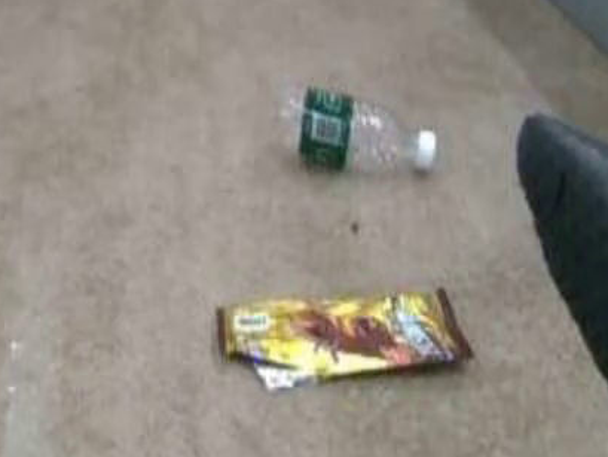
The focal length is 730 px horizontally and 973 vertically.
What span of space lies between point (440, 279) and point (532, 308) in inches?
3.22

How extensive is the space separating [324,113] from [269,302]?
0.21 metres

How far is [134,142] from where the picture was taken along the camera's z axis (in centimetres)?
87.8

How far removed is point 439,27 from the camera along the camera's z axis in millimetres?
1127

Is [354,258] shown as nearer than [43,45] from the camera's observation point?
Yes

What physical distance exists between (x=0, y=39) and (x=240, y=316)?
2.103ft

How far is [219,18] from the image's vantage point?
1.13m

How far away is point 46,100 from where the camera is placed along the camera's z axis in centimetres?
94.0

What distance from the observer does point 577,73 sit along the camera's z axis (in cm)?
102.8

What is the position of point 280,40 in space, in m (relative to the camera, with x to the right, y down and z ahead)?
(-0.038, -0.212, 1.086)

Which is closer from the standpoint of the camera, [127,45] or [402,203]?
[402,203]

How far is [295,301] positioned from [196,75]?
16.12 inches

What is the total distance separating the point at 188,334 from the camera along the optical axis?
0.66 metres

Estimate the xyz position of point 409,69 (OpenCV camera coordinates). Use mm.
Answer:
(141, -166, 1025)

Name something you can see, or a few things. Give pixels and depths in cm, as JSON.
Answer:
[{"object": "wrapper", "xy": [342, 334], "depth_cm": 65.9}, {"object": "bottle", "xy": [360, 131], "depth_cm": 83.1}]

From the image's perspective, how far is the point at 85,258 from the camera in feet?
2.37

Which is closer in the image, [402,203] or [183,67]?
[402,203]

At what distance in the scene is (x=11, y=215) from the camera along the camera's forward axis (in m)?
0.77
